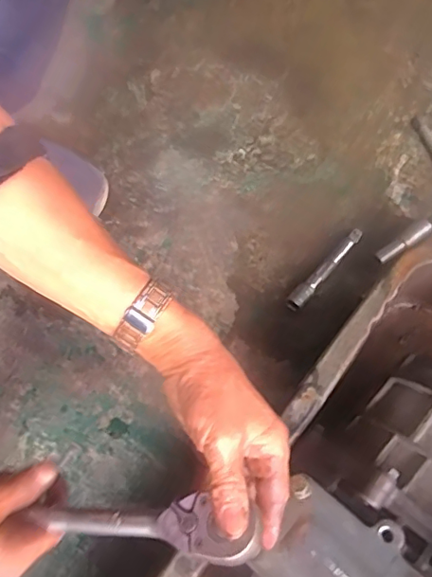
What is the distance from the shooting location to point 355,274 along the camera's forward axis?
0.607 metres

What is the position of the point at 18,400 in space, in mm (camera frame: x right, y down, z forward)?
(-205, 116, 551)

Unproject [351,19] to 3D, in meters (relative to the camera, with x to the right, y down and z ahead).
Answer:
(0.195, -0.388, 0.755)

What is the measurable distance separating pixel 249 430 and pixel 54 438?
286mm

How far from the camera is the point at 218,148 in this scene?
663 millimetres

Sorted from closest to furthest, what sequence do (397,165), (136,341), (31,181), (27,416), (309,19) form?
(31,181), (136,341), (27,416), (397,165), (309,19)

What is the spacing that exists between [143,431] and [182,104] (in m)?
0.410

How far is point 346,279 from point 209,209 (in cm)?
17.9

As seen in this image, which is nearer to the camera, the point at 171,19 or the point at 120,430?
the point at 120,430

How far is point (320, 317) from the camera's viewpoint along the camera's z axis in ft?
1.930

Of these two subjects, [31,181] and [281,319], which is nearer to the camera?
[31,181]

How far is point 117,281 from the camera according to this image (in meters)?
0.345

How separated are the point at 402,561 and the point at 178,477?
236 mm

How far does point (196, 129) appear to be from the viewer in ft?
2.206

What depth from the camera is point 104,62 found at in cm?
68.5

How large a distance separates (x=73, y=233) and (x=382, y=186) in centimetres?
45.3

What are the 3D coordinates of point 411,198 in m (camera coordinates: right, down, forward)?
(0.243, -0.112, 0.660)

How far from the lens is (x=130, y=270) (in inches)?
13.68

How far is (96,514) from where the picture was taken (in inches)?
14.36

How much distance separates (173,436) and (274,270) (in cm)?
21.4

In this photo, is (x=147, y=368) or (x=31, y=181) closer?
(x=31, y=181)

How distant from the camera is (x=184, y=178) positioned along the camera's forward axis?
645 millimetres

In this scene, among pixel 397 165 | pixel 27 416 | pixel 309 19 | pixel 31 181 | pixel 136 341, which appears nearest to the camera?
pixel 31 181
